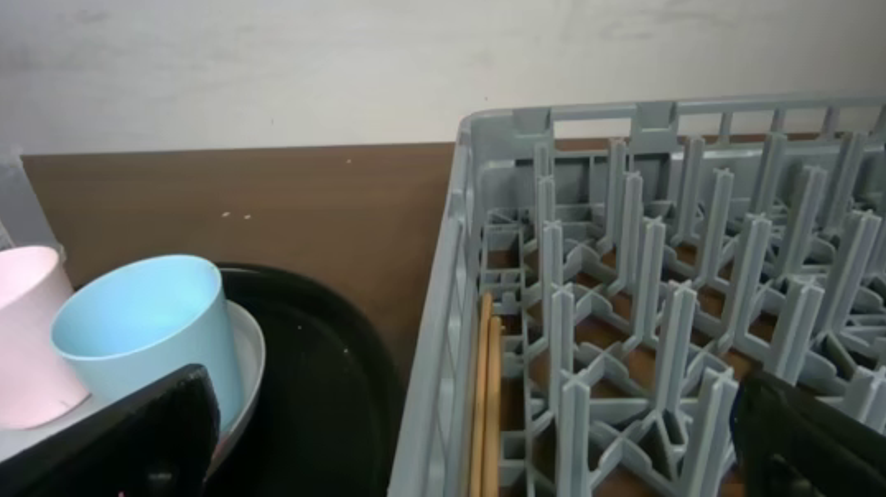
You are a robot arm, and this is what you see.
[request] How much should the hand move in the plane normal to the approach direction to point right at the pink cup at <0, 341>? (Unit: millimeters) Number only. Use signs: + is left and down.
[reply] [+232, +102]
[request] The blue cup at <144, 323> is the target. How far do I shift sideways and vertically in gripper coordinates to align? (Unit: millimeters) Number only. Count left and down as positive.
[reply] [+174, +107]
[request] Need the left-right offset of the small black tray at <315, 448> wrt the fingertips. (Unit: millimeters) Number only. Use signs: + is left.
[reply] +81
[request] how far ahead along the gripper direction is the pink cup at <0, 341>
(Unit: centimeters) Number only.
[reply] 13.6
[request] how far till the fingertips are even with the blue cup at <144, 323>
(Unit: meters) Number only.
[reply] 0.158
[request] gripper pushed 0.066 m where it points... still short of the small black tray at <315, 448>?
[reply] Yes.
